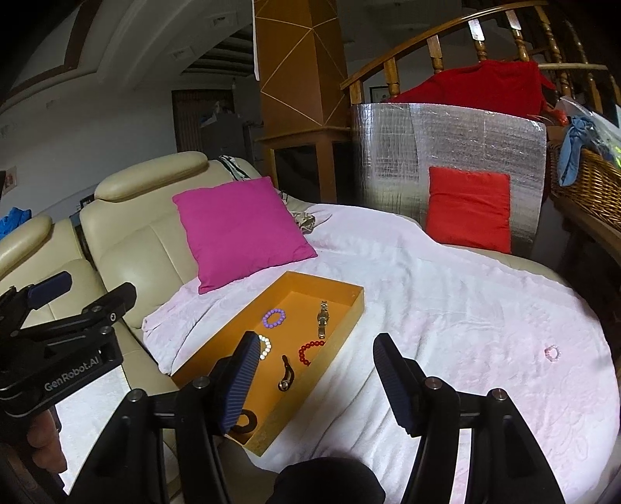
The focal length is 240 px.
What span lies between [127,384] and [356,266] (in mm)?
689

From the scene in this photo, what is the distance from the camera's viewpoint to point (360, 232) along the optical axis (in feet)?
2.733

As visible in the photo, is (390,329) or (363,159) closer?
(390,329)

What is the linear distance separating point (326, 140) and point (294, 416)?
3.580 feet

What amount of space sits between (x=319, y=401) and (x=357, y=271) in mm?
408

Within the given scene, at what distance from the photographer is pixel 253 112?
4.067m

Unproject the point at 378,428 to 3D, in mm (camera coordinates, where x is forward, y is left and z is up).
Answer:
(283, -93, -224)

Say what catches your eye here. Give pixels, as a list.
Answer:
- pink bracelet (552, 353)

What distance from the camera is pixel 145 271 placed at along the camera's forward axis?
609 mm

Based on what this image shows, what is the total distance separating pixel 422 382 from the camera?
0.251 feet

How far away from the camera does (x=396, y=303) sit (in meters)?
0.513

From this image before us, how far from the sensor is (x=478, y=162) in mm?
828

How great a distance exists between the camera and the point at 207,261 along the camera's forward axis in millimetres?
654

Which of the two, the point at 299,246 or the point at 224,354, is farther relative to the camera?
the point at 299,246

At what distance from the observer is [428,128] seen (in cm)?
88.3

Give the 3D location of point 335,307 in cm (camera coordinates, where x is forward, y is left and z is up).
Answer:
(52.1, -4.7, -7.5)

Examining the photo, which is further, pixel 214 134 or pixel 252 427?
pixel 214 134

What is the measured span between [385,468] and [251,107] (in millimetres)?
5521
